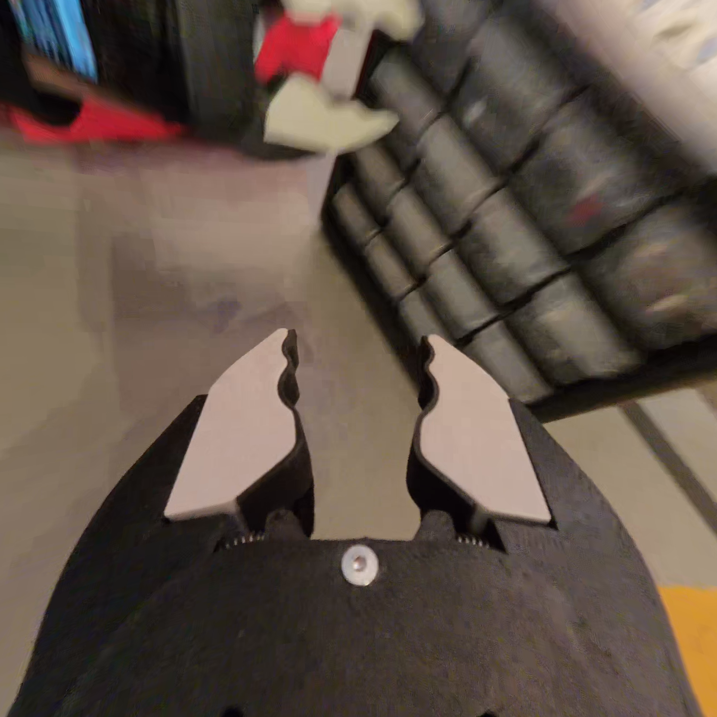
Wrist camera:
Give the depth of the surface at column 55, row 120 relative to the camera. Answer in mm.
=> approx. 168 mm
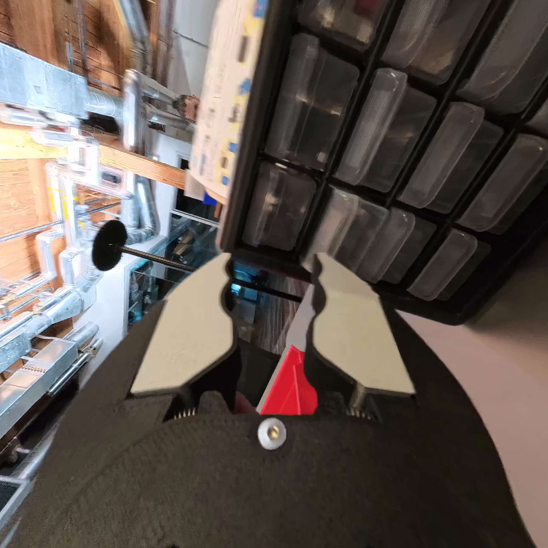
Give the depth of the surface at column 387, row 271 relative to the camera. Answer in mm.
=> approx. 181 mm
